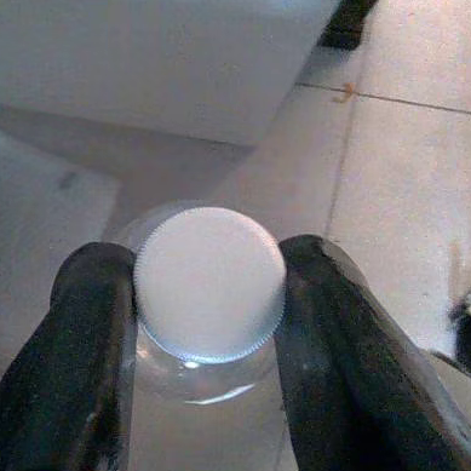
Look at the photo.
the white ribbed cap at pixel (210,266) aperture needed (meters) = 0.027
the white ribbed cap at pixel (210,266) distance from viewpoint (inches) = 3.5
